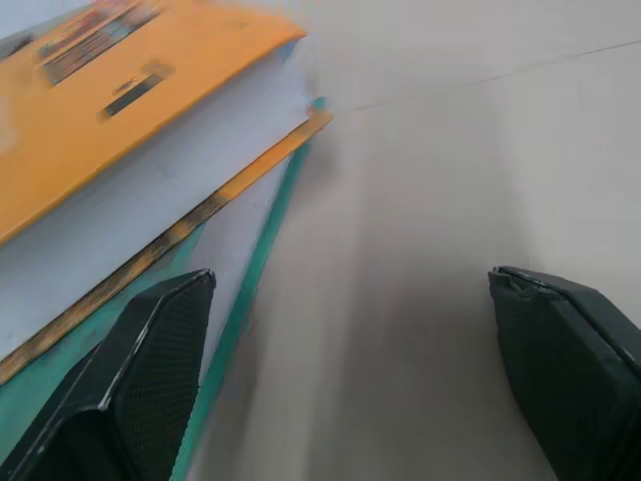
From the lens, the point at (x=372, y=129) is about 15.5cm away.
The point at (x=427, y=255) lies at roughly 11.5cm from the camera.
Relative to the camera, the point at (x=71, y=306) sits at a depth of 10.9cm.
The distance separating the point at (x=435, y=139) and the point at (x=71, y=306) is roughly 12.8cm.
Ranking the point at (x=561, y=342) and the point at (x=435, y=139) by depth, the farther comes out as the point at (x=435, y=139).
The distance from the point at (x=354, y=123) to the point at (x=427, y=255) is 7.1cm.
